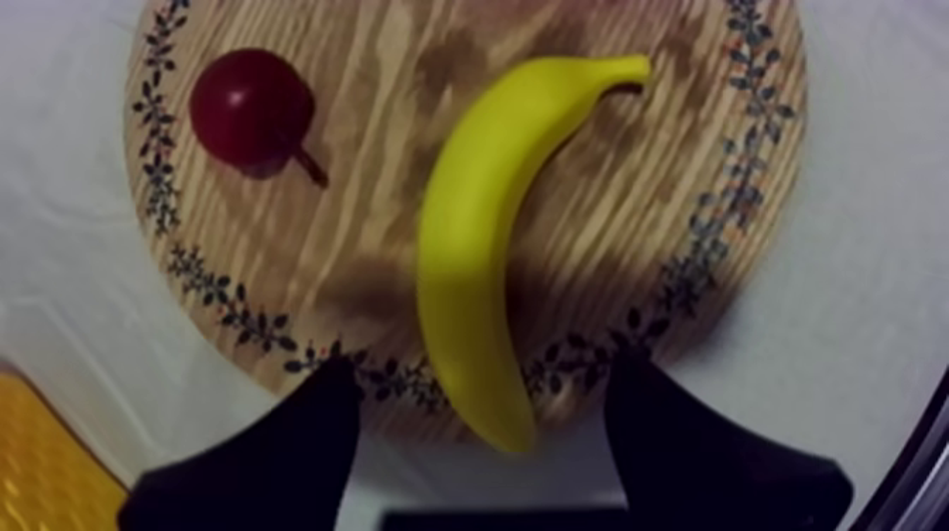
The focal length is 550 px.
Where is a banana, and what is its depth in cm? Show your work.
Pixel: (475, 269)
Edge pixels: (451, 402), (562, 56)
Apparent size = √((562 - 451)² + (402 - 56)²) = 363 px
Actual size ≈ 13.6 cm
Depth = focal length × actual size / apparent size = 550 × 13.6 / 363 = 20.6 cm
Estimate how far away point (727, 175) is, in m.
0.200
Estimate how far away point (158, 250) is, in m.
0.240
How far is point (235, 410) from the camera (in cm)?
25.4
